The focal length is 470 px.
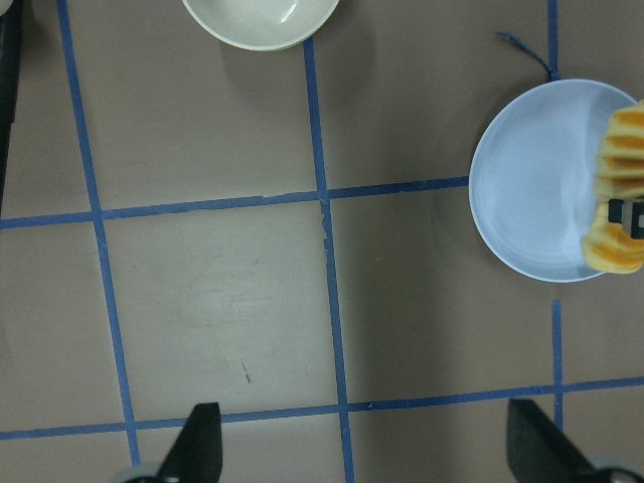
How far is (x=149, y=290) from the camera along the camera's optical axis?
507mm

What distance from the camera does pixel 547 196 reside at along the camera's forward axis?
0.490 meters

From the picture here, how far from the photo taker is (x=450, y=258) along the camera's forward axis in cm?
50.1

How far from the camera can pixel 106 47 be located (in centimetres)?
47.1

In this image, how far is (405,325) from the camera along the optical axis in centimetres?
51.2

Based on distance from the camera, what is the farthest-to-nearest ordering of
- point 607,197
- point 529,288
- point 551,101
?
1. point 529,288
2. point 551,101
3. point 607,197

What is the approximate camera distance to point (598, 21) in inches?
18.31

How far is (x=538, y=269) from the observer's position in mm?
487

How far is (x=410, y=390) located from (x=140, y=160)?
1.265ft

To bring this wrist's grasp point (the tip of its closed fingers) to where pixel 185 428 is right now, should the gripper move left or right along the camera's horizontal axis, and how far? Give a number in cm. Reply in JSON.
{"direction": "left", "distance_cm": 5.1}

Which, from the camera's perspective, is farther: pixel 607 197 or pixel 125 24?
pixel 125 24

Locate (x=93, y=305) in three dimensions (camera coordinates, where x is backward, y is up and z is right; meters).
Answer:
(-0.510, -0.071, -0.256)

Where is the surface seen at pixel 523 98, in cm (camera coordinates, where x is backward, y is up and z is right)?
(-45.0, 13.8, 19.1)

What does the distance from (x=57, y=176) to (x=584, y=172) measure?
55.2 centimetres

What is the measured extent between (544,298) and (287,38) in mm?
383

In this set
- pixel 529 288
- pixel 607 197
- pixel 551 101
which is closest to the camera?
pixel 607 197

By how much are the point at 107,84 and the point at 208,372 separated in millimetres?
325

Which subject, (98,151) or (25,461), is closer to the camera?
(98,151)

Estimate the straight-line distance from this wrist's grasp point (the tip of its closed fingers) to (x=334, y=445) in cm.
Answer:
41.3

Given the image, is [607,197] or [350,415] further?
[350,415]

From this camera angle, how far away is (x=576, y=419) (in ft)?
1.732

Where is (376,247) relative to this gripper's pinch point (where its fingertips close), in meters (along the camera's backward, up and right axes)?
(-0.339, 0.052, 0.042)

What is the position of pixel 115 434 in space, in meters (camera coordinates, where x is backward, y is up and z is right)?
(-0.532, -0.222, -0.242)

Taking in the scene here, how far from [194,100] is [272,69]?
8.5 centimetres

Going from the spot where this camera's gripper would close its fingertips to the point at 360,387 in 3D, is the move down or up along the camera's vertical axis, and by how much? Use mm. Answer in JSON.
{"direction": "down", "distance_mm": 107}

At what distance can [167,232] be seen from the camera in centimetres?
49.8

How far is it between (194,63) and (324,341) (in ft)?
1.059
